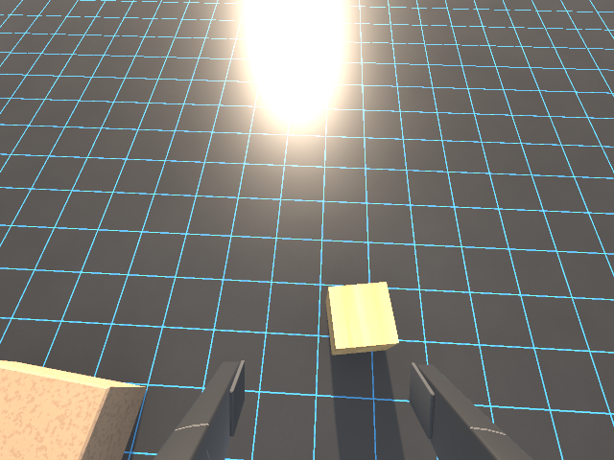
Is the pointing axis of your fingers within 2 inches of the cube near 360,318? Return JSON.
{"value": true}

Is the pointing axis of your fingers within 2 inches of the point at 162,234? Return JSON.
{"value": false}

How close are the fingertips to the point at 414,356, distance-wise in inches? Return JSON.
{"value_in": 2}

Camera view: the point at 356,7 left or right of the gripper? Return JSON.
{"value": "right"}

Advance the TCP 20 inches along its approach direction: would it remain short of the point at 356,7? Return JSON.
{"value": false}

